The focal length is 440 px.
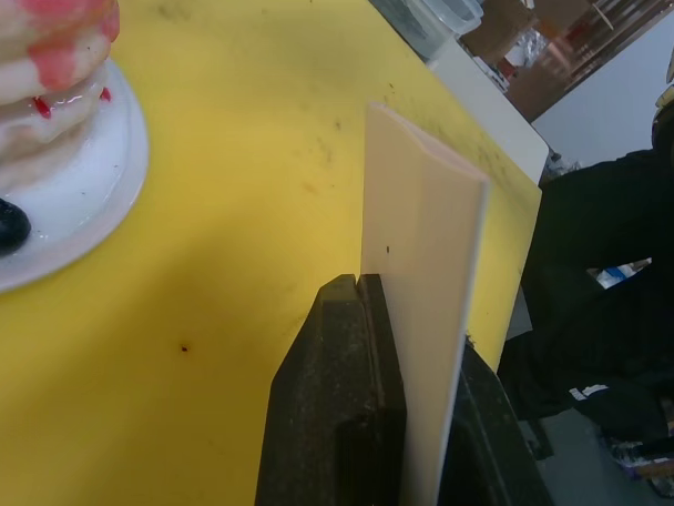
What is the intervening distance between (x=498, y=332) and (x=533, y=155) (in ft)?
1.175

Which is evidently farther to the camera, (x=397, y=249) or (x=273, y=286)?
(x=273, y=286)

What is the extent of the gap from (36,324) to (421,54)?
413 mm

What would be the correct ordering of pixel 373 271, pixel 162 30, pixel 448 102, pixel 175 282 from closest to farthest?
pixel 373 271 → pixel 175 282 → pixel 162 30 → pixel 448 102

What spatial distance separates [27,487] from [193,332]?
52 mm

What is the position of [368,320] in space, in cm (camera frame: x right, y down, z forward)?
(0.5, 1.1, 7.2)

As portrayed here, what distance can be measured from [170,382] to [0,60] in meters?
0.082

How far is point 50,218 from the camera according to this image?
0.362 feet

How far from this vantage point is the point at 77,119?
11.2cm

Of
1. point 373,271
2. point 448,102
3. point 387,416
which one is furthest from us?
point 448,102

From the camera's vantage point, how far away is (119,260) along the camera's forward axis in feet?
0.417

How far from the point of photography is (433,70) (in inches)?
17.57

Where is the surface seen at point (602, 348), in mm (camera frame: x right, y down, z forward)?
(514, 186, 844)

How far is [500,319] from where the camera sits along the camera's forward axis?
0.245 m

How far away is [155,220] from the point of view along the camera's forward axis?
14.3 cm

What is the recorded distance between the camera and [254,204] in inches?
6.83

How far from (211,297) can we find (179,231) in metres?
0.026

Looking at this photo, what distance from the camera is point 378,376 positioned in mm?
63

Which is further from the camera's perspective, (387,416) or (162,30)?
(162,30)

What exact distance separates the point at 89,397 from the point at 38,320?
2.3cm

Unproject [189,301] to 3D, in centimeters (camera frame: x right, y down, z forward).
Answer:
(-4.5, 1.5, 13.3)

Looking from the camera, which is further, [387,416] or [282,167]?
[282,167]

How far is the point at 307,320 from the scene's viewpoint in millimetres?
76
